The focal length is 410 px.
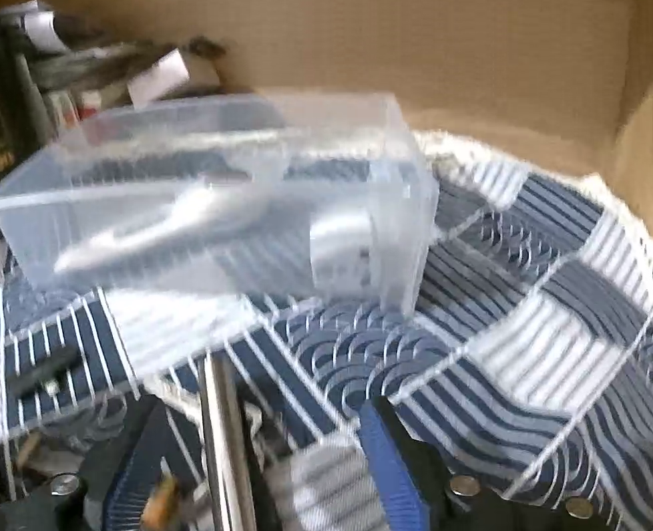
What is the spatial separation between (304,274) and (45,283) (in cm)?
17.2

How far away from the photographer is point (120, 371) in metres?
0.182

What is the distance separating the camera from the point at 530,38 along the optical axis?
0.319 meters

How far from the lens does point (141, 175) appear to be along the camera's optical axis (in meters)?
0.351

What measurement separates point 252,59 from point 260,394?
14.16 inches

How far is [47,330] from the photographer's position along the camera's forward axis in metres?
0.200

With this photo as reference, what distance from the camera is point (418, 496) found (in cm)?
7.0

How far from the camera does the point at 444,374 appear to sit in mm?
186

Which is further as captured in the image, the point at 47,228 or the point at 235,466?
the point at 47,228

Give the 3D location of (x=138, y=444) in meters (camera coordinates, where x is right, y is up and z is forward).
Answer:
(-0.042, -0.041, 0.081)

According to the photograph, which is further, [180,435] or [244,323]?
[244,323]

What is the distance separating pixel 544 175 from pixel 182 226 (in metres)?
0.303

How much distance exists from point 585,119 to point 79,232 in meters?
0.452

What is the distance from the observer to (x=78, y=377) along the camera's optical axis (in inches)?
6.94

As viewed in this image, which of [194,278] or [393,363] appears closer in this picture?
[393,363]

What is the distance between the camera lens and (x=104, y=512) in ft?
0.190

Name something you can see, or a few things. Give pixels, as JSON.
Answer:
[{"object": "clear plastic box", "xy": [378, 143]}]

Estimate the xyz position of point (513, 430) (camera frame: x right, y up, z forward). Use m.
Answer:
(0.083, -0.068, 0.155)
